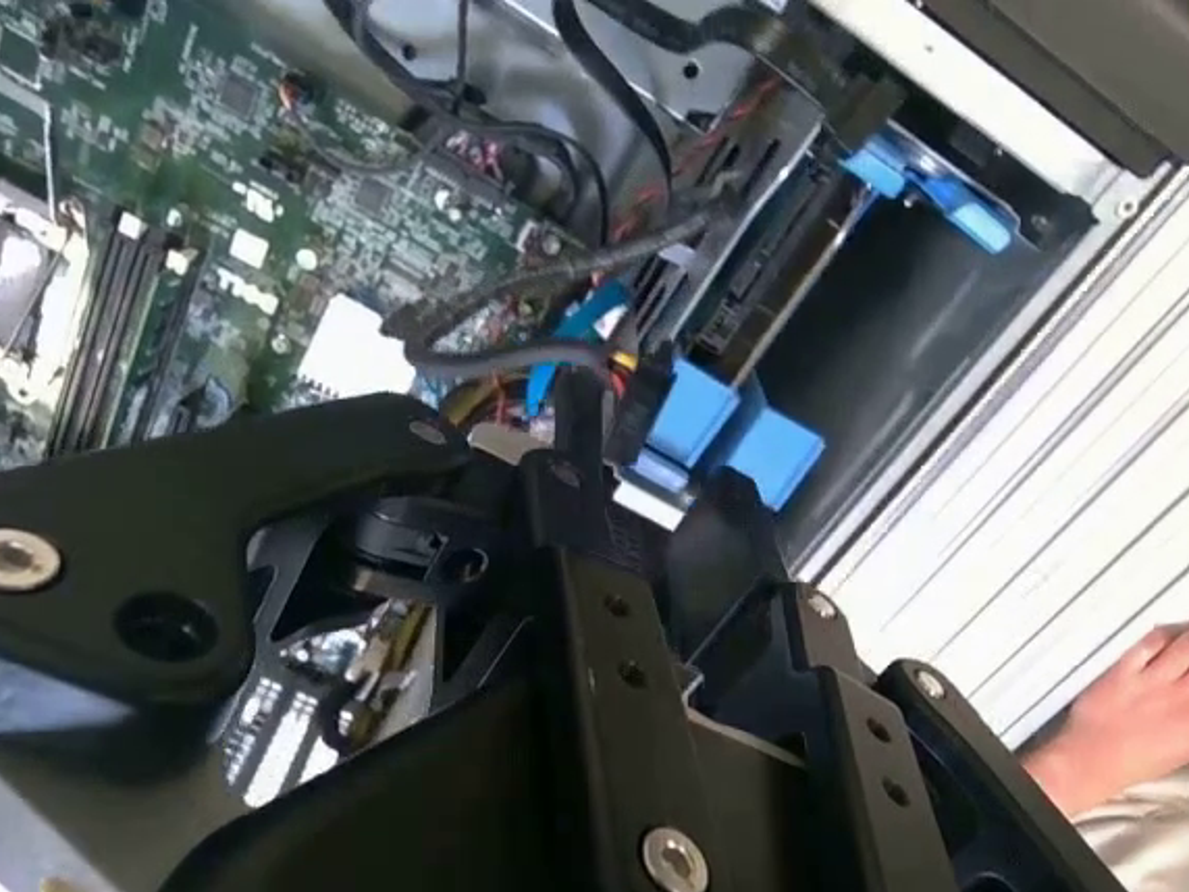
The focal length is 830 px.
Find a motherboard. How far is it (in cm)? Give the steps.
Pixel: (244, 217)
Edges: (59, 231), (560, 231)
Size in pixels = 560 − 59 = 501 px
True size ≈ 20.8 cm
Distance = focal length × true size / size in pixels = 830 × 20.8 / 501 = 34.5 cm
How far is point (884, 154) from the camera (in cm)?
19.6
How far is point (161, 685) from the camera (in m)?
0.062
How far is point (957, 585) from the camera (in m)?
0.444
